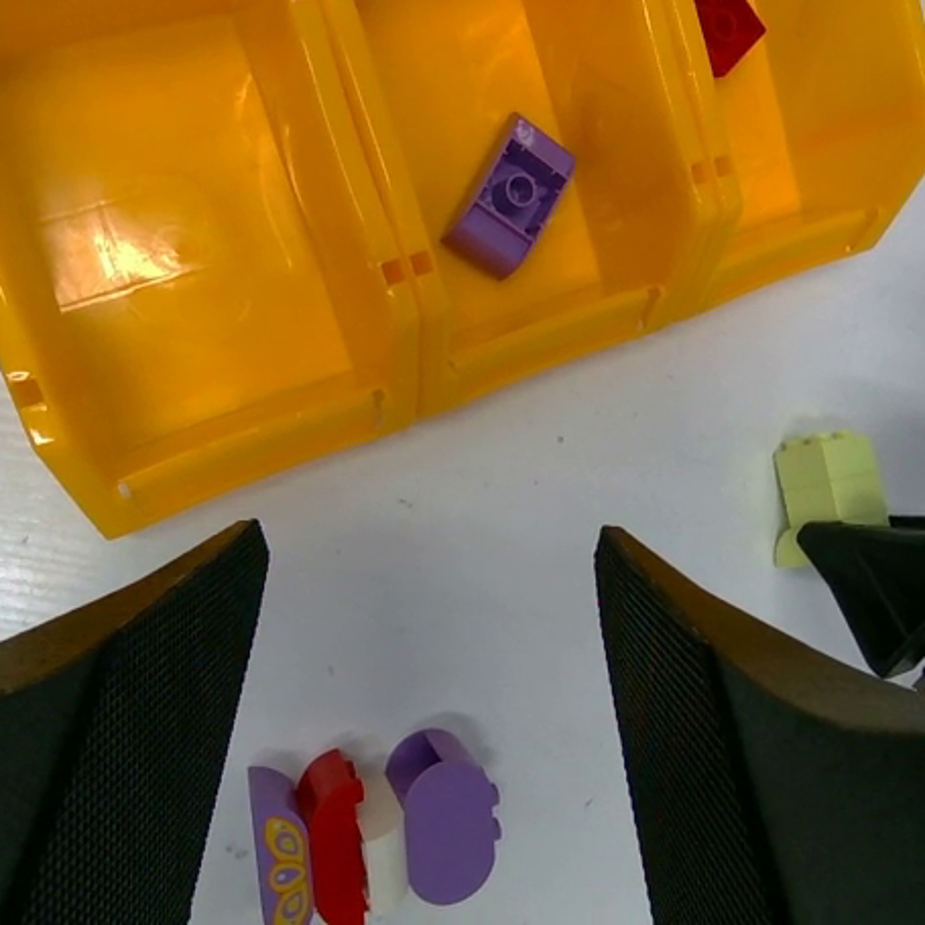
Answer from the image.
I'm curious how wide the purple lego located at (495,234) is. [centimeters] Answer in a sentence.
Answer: The physical width of the purple lego located at (495,234) comes out to 3.1 centimetres.
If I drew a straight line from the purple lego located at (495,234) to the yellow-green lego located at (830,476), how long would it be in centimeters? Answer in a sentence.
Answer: The direct distance between the purple lego located at (495,234) and the yellow-green lego located at (830,476) works out to 19.7 centimetres.
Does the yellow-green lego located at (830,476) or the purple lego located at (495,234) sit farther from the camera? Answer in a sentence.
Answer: Comparing the purple lego located at (495,234) and the yellow-green lego located at (830,476), the more distant object is the yellow-green lego.
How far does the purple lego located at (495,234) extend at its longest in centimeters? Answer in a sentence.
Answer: The maximum extent of the purple lego located at (495,234) is roughly 5.8 centimetres.
